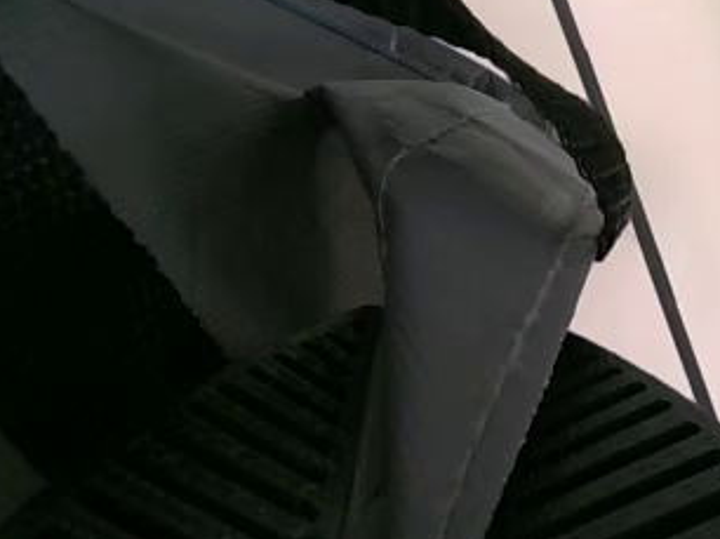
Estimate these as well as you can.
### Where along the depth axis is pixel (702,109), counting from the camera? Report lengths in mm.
approx. 681 millimetres

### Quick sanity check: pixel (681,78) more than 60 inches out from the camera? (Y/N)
N

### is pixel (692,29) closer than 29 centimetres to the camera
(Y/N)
N

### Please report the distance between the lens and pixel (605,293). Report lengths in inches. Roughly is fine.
approx. 22 inches

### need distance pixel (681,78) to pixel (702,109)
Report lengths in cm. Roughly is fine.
approx. 3 centimetres

